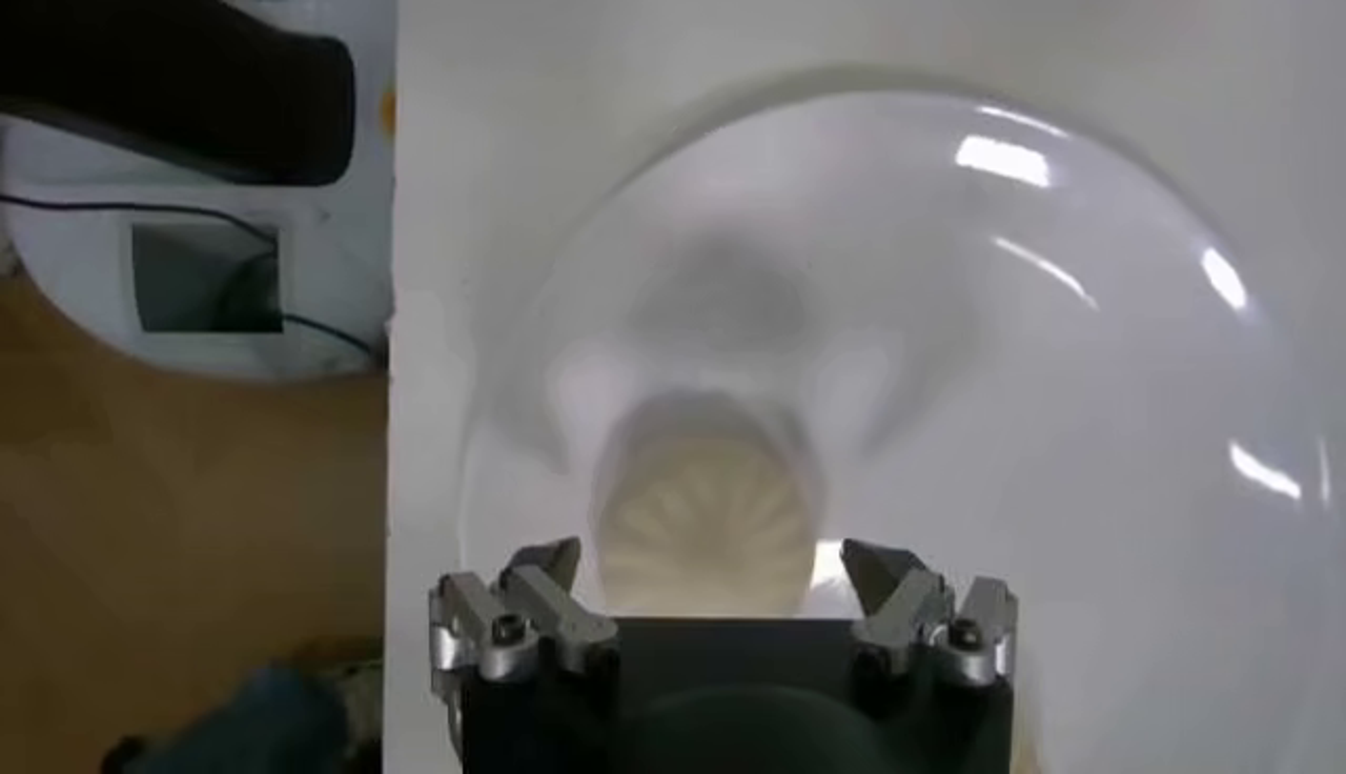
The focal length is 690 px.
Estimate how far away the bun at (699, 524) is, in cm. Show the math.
True size ≈ 8.0 cm
Edge pixels: (600, 524), (810, 524)
Size in the image = 810 − 600 = 210 px
Depth = focal length × true size / size in the image = 690 × 8.0 / 210 = 26.3 cm
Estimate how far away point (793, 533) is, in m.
0.263
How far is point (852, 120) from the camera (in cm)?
24.8
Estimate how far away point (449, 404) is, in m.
0.272
